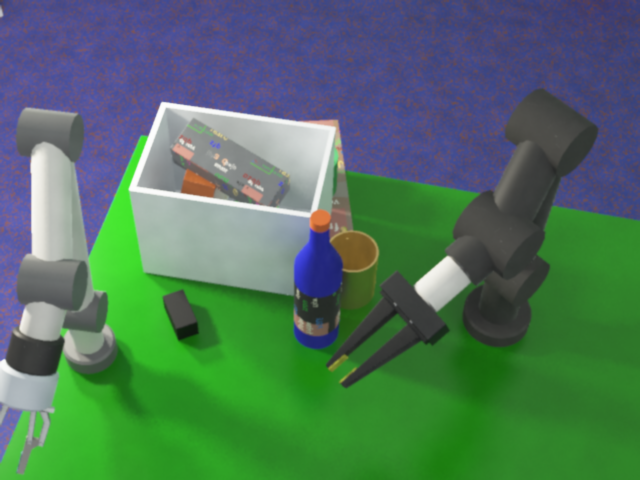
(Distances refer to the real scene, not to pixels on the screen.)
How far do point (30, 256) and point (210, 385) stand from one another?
0.48m

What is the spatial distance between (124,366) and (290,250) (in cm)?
33.3

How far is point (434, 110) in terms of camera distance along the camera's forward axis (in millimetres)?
3441

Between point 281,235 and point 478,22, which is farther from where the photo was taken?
point 478,22

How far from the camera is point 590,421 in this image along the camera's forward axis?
5.684 feet

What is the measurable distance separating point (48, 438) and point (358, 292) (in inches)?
21.78

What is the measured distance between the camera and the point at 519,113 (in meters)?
1.48

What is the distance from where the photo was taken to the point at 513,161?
148.6cm

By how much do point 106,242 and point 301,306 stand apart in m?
0.42

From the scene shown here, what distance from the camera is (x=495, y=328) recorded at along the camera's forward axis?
1797 mm

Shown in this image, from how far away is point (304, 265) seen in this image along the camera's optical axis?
1654 mm

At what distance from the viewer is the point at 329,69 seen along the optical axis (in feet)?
11.63

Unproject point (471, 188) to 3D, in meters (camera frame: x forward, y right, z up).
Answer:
(3.241, 0.455, 0.155)

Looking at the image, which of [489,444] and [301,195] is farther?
[301,195]

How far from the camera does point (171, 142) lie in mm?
1904

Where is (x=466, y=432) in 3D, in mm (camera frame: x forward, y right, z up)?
(1715, 233, -306)
